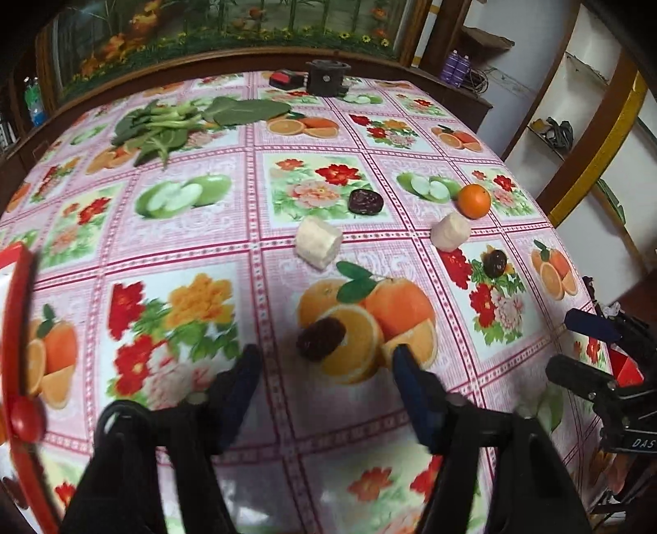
**Question:** To grab the green fruit near (215, 186), should the gripper move toward the left or right side of the image? Format: JSON
**Answer:** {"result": "left"}

**Question:** If the photo were cut along a vertical line running between the green fruit near (215, 186) and the dark brown dried fruit near (325, 334), which piece would hold the green fruit near (215, 186), the left or right one? Format: JSON
**Answer:** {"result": "left"}

**Question:** Suppose the picture is drawn on a screen starting at its bottom row. Which shows up first, the dark brown dried fruit near (325, 334) or the green fruit near (215, 186)? Format: JSON
**Answer:** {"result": "the dark brown dried fruit"}

